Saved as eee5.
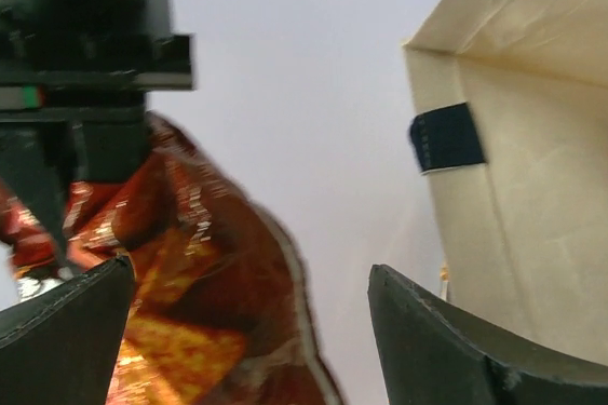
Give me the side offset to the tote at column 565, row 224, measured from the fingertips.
Right: 13.9 cm.

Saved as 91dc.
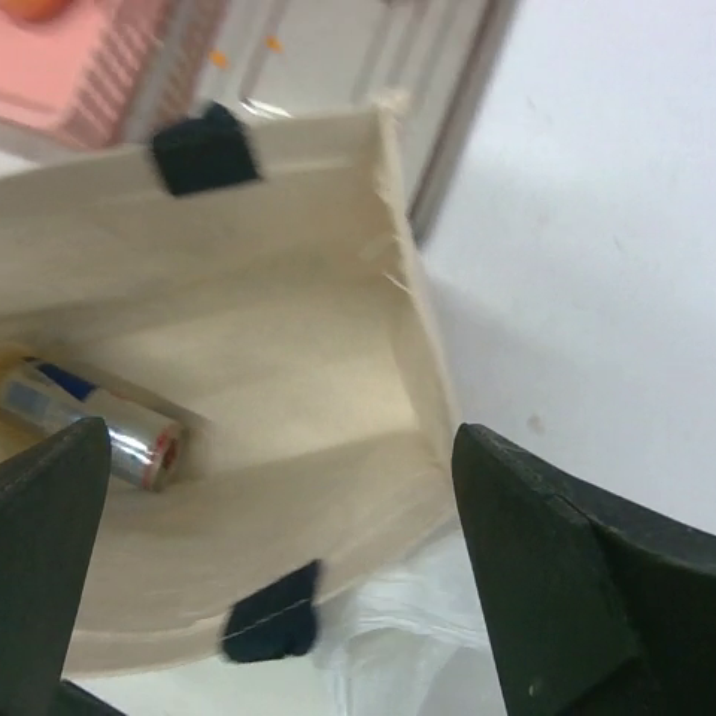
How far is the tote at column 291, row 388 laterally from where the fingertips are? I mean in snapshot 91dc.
Right: 0.3 cm.

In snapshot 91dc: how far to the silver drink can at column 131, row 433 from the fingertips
31.3 cm.

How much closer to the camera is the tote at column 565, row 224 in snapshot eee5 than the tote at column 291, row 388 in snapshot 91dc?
27.3 cm.

